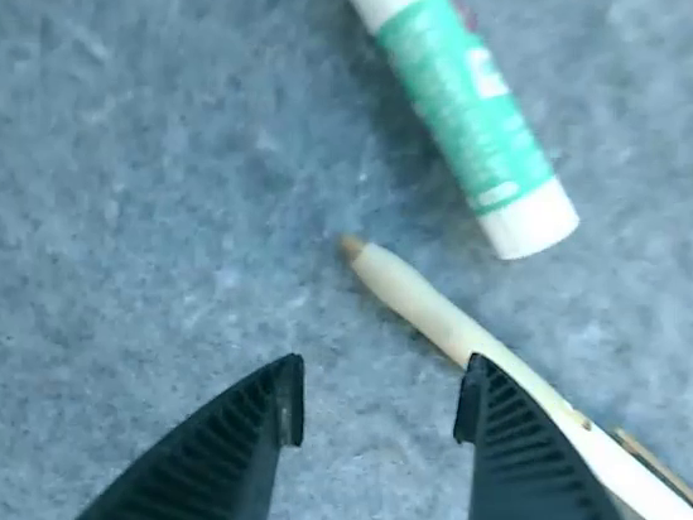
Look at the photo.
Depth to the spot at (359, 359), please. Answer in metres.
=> I'd say 0.146 m.
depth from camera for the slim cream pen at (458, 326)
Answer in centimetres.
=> 13.9 cm from the camera.
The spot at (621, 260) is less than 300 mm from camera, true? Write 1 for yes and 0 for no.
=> 1
